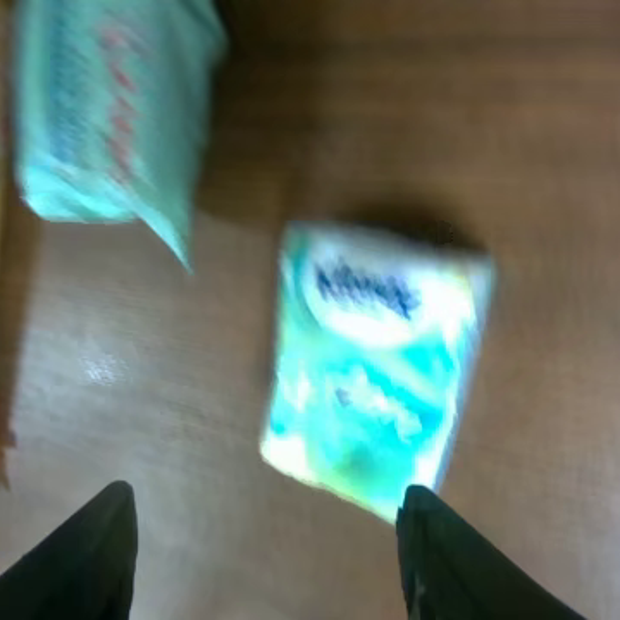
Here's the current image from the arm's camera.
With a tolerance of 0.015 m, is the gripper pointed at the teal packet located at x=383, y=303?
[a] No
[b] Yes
[a] No

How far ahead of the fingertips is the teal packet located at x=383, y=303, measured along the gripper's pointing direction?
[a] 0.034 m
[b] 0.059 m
[b] 0.059 m

